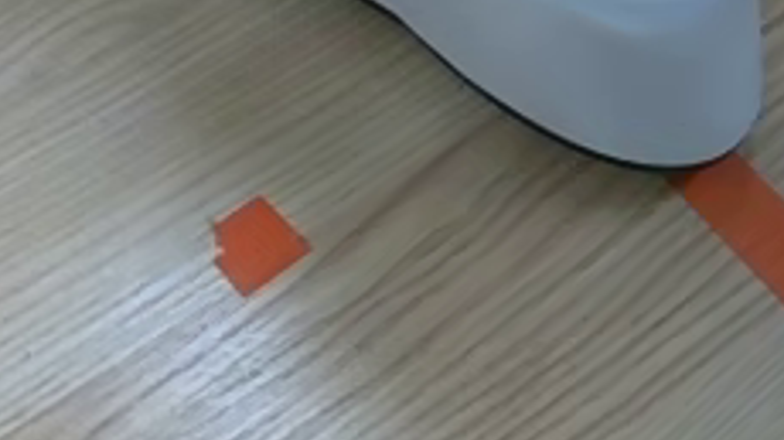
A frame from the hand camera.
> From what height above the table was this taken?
about 28.7 cm
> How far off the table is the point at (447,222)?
about 0.0 cm
